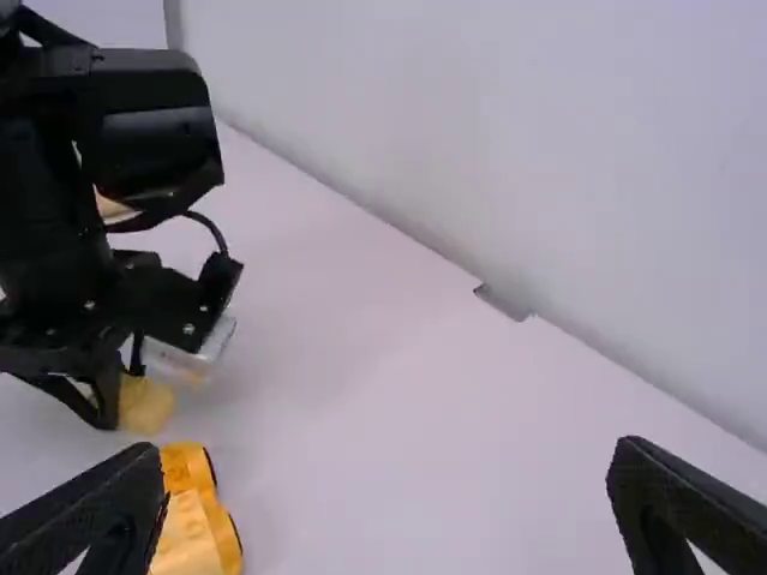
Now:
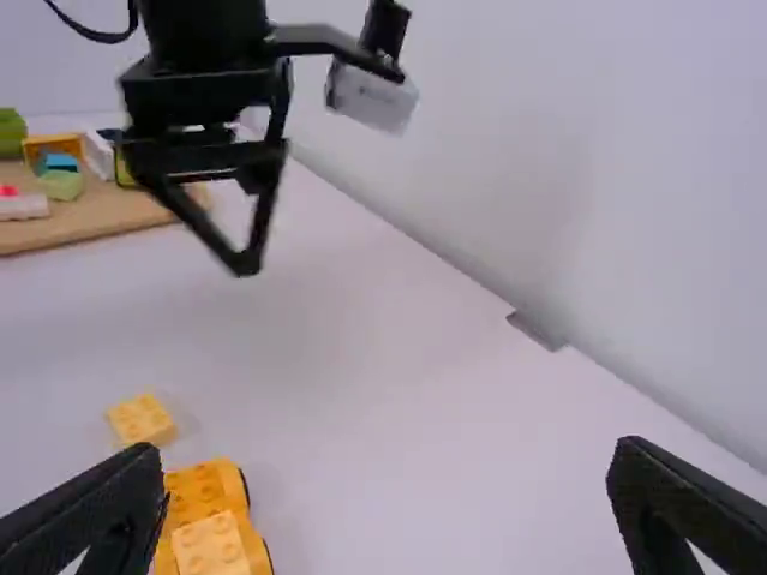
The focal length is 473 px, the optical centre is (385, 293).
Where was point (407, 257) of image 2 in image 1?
[373, 235]
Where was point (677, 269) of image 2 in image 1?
[633, 234]
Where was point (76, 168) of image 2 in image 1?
hidden
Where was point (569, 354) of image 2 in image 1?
[539, 326]
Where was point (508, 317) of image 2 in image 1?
[475, 290]
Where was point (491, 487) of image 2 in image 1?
[457, 454]
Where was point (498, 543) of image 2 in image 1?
[465, 506]
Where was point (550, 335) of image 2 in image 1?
[515, 306]
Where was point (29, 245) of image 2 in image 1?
out of view
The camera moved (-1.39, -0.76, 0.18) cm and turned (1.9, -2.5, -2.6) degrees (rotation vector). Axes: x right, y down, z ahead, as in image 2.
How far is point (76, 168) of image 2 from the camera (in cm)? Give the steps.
Match in image 1: hidden, so can't triangulate
Depth: about 54.7 cm
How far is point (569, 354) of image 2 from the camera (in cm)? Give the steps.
Match in image 1: (539, 326)
Lens distortion: small
Without the rotation = (539, 326) rotated by (-1.9, 2.5, 2.6) degrees = (561, 350)
Disparity in x = 561 - 569 = -8 px, too small to triangulate
Depth: about 49.1 cm
